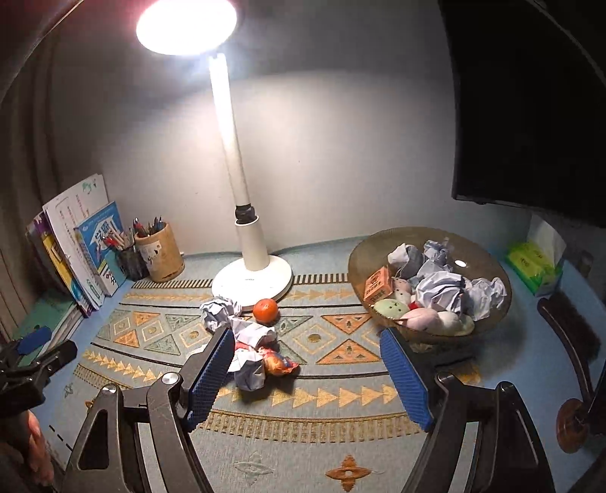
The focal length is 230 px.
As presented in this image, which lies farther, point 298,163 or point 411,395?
point 298,163

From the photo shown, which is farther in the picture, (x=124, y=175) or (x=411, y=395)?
(x=124, y=175)

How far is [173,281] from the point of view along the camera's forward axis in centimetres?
48.3

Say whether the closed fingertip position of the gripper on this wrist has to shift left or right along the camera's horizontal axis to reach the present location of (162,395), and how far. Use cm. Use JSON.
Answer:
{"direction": "left", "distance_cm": 4.9}

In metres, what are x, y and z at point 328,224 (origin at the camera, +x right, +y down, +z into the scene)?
(0.047, -0.093, 0.480)

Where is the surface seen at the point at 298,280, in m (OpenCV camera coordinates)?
(-0.014, 0.021, 0.447)

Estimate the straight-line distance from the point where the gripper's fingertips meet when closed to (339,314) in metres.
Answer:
0.24

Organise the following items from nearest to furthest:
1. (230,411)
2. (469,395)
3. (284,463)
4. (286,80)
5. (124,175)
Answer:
(469,395) → (284,463) → (230,411) → (286,80) → (124,175)

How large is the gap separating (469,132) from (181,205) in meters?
0.59

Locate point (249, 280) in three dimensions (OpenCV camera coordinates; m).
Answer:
(-0.107, 0.022, 0.433)

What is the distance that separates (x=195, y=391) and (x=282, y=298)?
0.34 meters

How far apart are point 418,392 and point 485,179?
0.39 m

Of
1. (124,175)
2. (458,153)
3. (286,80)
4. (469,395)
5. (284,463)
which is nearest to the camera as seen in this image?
(469,395)

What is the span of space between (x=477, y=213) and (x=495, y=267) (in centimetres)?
19.3

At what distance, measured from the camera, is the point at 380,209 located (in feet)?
1.48

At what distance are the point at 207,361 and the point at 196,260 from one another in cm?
51.8

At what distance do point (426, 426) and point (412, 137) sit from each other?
0.46 meters

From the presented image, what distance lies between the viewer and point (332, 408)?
237 mm

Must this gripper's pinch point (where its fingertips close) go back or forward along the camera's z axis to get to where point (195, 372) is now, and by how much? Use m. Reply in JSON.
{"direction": "back", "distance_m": 0.054}

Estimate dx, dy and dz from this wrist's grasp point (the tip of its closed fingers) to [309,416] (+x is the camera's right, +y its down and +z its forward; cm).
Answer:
(0.3, 13.4, 10.3)

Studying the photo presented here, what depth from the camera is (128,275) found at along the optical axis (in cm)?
51.4

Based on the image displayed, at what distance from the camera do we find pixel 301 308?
0.38 metres

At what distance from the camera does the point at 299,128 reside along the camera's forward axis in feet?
1.22

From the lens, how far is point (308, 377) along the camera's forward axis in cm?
27.7

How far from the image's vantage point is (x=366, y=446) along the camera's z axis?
7.56 inches

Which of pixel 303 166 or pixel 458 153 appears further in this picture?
pixel 303 166

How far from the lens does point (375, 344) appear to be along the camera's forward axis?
1.010 feet
